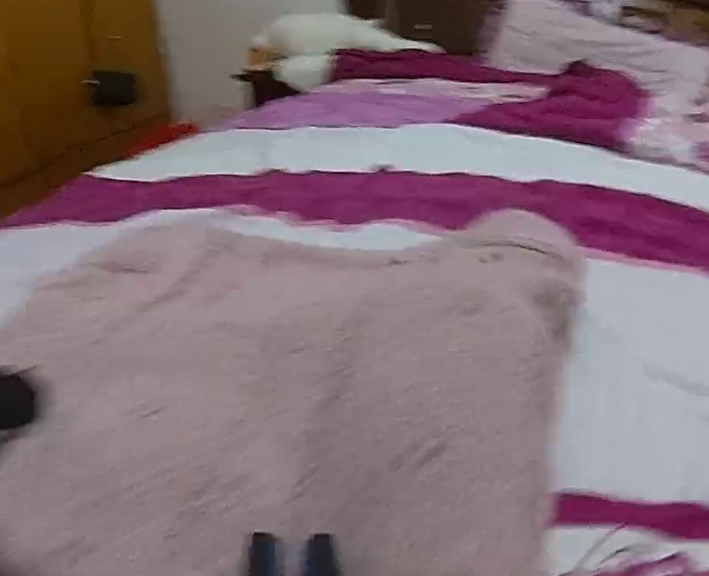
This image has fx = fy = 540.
Question: If I'm looking through this camera, how far away is the spot at pixel (x=134, y=36)?
Answer: around 82.2 inches

Question: Compare the depth of the spot at pixel (x=581, y=138) and the spot at pixel (x=1, y=358); which is closer to the camera?
Answer: the spot at pixel (x=1, y=358)

Question: Judging from the image, how far is the spot at pixel (x=1, y=358) from the spot at pixel (x=199, y=557)?
Answer: around 5.6 inches

Question: I need to know which is nearer the camera, the spot at pixel (x=389, y=327) or the spot at pixel (x=199, y=557).
Answer: the spot at pixel (x=199, y=557)

Question: Which of the spot at pixel (x=158, y=538) and the spot at pixel (x=426, y=321) is at the greater distance from the camera?
Answer: the spot at pixel (x=426, y=321)

Question: How far is it from the spot at pixel (x=389, y=327) over to the spot at pixel (x=581, y=138)?
Answer: around 23.1 inches

Question: How far off is the spot at pixel (x=158, y=538) from the spot at pixel (x=134, y=36)?
Answer: around 97.7 inches

